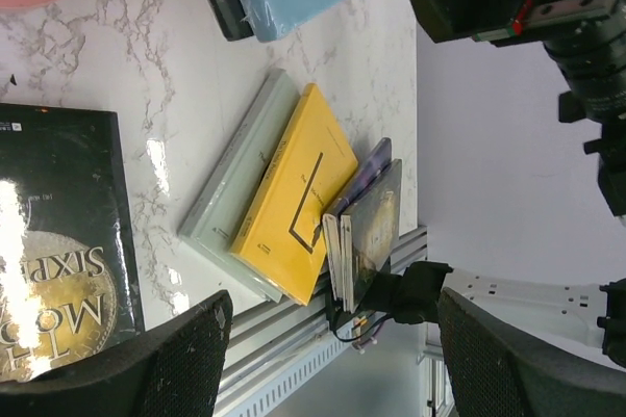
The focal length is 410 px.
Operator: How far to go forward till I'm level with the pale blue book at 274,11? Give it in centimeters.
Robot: 6.8 cm
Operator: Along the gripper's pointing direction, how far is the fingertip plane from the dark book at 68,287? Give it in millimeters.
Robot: 73 mm
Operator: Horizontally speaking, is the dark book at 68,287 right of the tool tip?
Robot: No
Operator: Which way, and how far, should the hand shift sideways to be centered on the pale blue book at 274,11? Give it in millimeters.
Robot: Left: 19 mm
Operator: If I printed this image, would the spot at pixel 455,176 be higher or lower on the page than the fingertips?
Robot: Higher
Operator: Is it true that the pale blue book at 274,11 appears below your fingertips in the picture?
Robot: No
